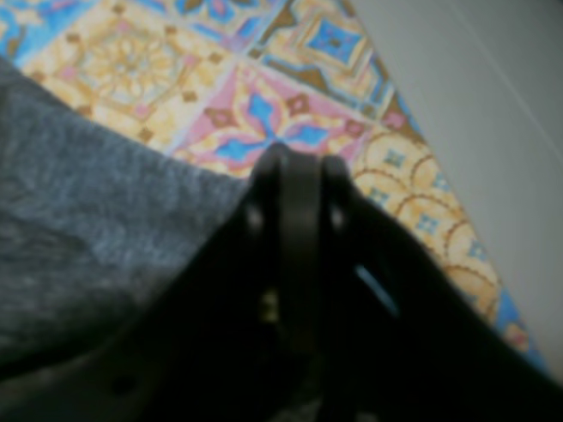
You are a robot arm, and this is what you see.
please estimate depth for pixel (65, 244)

18.1 cm

Estimate depth: pixel (169, 29).

27.2 cm

Measure how far pixel (43, 125) and pixel (272, 69) are from each other.

12.2 cm

Give the depth of pixel (272, 69) relative to the camera.

26.6 cm

What depth does the camera see pixel (227, 17) at?

28.3 cm

Answer this for the image: pixel (43, 125) closer to the camera than pixel (14, 39)?

yes

I need the actual distance from pixel (14, 39) to pixel (169, 29), not the on-screen one.

7.9 cm

Could you estimate how far pixel (352, 65) is from the camera?

27.7 cm

